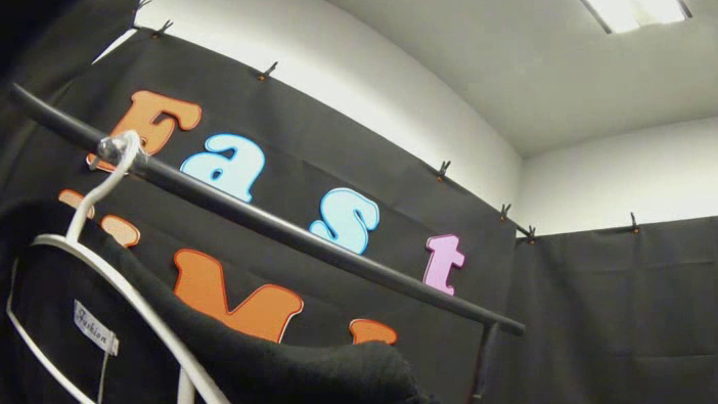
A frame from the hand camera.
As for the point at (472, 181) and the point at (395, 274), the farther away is the point at (472, 181).
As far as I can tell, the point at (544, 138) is 2.45 meters from the camera.
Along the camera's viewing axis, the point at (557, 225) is 1.94 meters out.
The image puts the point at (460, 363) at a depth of 1.13 meters.
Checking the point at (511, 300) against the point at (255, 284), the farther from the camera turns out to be the point at (511, 300).
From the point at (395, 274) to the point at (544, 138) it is 2.74 meters.
